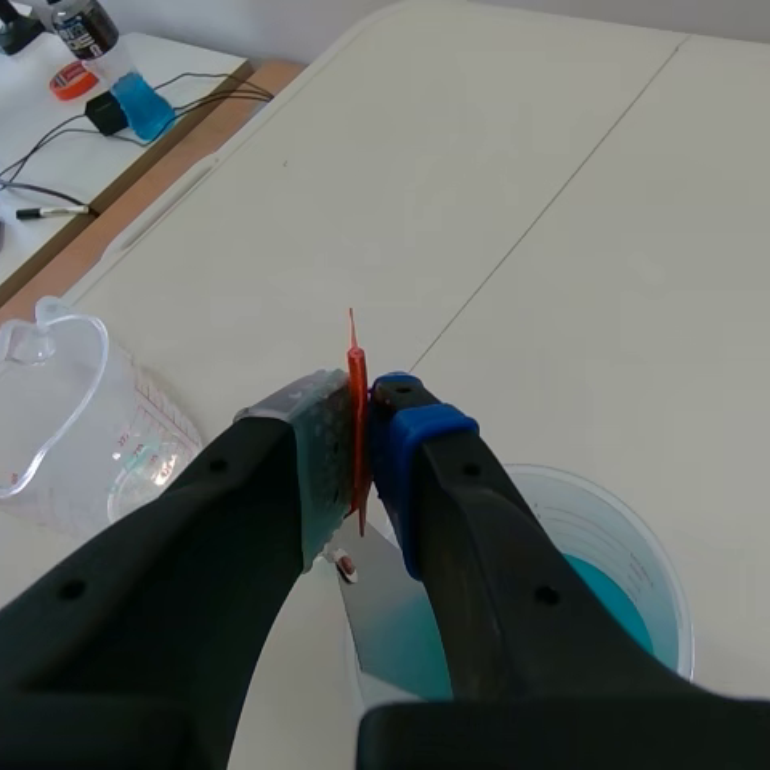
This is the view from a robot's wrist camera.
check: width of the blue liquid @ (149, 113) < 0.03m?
Nope
